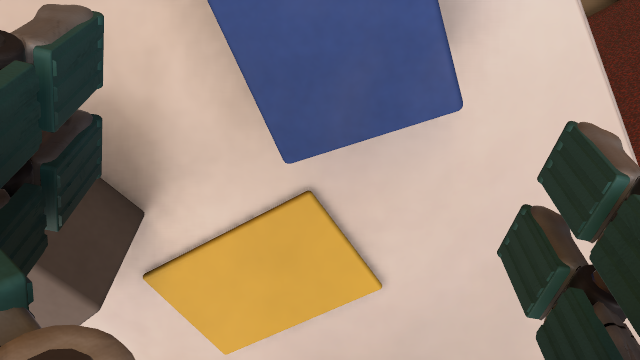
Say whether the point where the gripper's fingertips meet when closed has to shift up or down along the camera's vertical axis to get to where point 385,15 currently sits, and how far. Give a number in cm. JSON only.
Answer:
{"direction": "up", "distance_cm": 5.2}

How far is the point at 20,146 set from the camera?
0.101 metres

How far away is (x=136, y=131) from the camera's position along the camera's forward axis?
29.4 cm

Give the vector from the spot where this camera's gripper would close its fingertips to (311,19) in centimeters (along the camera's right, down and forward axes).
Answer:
(-0.5, -5.0, 5.1)

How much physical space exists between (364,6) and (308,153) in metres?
0.066

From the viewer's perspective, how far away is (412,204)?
31.9 cm

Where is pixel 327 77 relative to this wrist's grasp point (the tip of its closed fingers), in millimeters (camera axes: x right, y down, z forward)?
(1, -31, 63)

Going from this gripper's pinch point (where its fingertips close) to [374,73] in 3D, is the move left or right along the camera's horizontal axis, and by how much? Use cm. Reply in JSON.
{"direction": "right", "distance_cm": 2.0}

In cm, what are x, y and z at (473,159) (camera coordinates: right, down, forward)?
(8.6, -1.1, 30.1)

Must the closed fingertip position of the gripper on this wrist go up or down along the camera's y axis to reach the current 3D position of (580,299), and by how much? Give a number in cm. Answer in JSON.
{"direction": "down", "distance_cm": 3.7}

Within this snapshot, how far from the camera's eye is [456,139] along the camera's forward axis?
0.294 meters

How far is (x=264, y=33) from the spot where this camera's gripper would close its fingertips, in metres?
0.074

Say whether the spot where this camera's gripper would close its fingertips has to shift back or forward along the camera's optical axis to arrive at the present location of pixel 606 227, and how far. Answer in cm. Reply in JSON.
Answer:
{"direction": "back", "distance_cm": 2.9}

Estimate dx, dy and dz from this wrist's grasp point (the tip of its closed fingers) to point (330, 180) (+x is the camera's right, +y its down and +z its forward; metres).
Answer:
(0.004, 0.009, 0.161)

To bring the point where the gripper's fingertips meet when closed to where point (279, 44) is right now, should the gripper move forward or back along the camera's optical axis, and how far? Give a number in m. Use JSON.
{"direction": "forward", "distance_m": 0.056}

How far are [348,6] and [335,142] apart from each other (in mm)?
57

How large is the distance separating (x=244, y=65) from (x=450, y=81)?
0.081m

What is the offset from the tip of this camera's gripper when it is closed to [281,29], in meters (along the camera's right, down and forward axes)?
(-0.016, -0.047, 0.053)

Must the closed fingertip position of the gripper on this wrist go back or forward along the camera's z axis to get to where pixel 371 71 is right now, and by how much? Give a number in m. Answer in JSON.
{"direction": "forward", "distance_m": 0.062}

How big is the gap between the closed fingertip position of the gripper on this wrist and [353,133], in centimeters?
7.8
